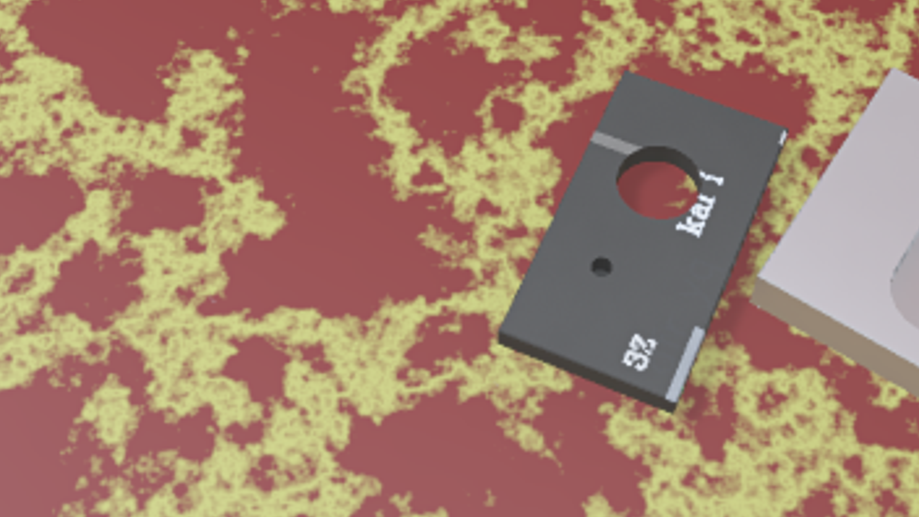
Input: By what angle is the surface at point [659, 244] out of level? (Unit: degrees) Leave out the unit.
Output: 0
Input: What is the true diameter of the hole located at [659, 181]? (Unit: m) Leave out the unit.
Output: 0.03
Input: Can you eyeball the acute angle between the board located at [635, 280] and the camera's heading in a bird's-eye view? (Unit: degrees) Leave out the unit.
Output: 27
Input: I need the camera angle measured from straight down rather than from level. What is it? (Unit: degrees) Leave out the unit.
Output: 28
